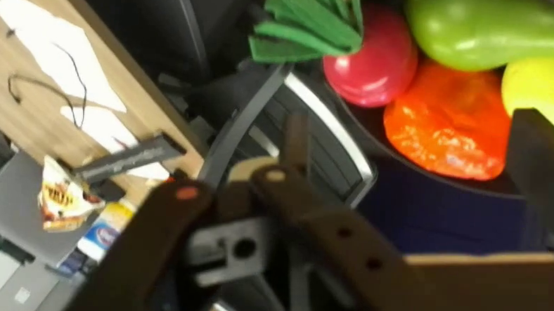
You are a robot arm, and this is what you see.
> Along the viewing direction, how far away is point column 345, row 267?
Estimated at 8.1 centimetres.
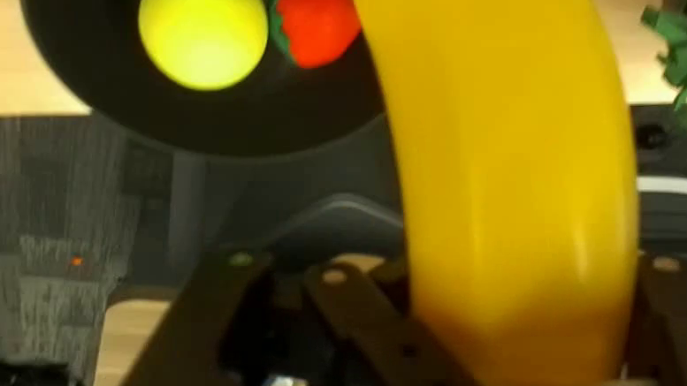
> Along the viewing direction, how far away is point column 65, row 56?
Estimated at 29.1 centimetres.
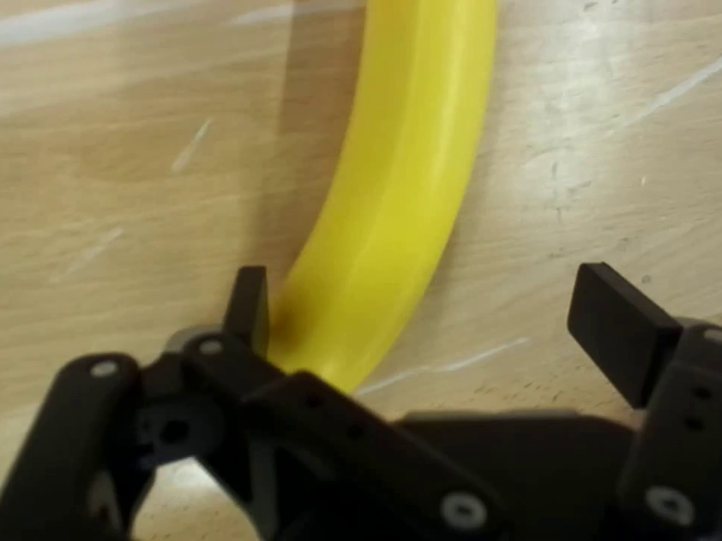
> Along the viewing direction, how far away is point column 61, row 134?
Estimated at 14.9 centimetres.
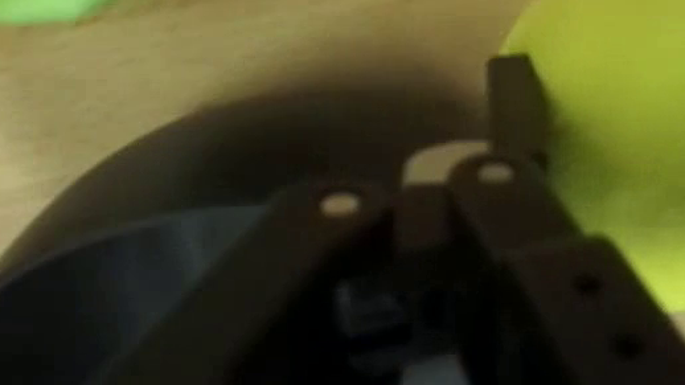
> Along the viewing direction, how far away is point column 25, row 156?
Estimated at 26.8 centimetres.
